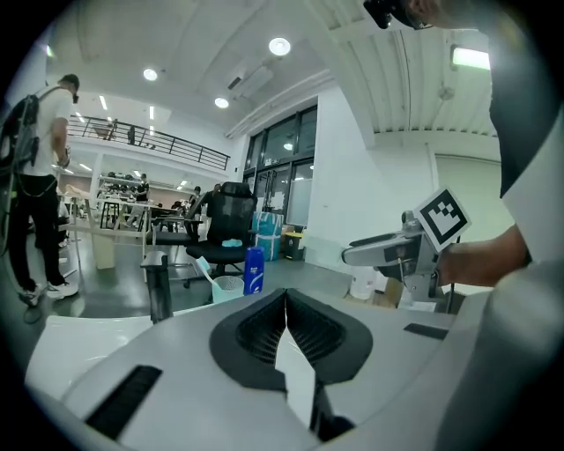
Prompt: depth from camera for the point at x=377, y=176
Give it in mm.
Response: 1924 mm

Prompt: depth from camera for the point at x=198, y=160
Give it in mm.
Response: 4171 mm

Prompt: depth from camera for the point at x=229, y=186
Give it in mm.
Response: 1390 mm

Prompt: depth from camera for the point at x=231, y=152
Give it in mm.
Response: 5092 mm

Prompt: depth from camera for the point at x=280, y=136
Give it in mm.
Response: 3937 mm

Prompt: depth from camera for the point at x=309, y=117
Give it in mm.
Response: 3278 mm

